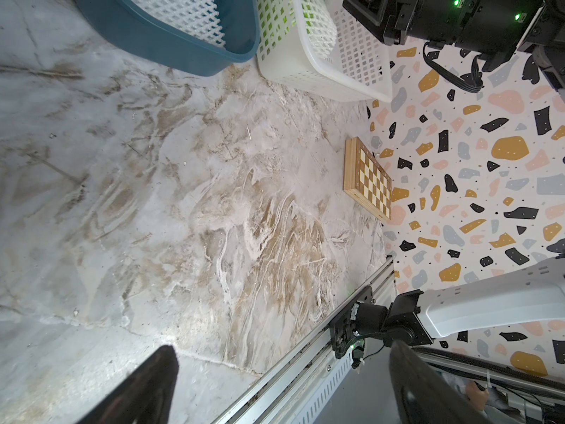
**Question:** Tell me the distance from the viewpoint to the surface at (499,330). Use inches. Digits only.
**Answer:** 24.0

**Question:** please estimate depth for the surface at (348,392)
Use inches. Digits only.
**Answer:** 18.5

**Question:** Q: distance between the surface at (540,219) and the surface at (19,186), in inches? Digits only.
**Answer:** 33.9

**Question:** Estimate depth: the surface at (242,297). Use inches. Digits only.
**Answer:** 11.7

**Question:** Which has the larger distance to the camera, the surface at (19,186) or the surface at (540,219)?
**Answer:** surface at (540,219)

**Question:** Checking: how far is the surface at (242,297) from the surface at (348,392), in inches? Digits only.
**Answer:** 13.8

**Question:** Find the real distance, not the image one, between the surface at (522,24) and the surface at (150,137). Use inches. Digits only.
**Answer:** 14.7

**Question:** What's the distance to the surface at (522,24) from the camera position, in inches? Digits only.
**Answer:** 9.2

